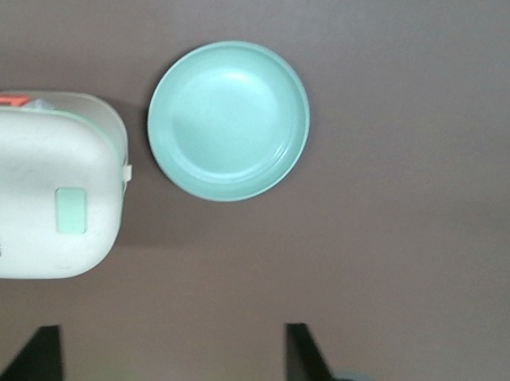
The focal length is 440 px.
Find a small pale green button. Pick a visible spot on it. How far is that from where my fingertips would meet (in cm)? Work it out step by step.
Where the fingertips would meet: at (177, 324), depth ≈ 15.5 cm
Small pale green button: at (69, 199), depth ≈ 38.7 cm
Ahead = object depth − fingertip depth = 38.7 − 15.5 = 23.2 cm
Right of the fingertips ≈ -11.0 cm
Down from the fingertips ≈ -3.1 cm
Distance = √(ahead² + right² + down²) = √(23.2² + (-11.0)² + (-3.1)²) = 25.9 cm
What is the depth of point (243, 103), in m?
0.551
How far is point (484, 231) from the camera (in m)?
0.643
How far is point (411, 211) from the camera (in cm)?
62.4
